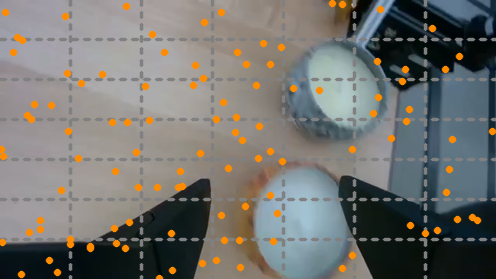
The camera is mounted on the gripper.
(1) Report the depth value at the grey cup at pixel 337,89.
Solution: Roughly 15.3 cm.
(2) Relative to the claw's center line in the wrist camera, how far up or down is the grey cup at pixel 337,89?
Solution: Up by 3.3 cm.
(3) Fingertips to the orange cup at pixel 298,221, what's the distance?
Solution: Roughly 3.3 cm.
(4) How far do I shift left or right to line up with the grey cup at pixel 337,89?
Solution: Right by 4.3 cm.
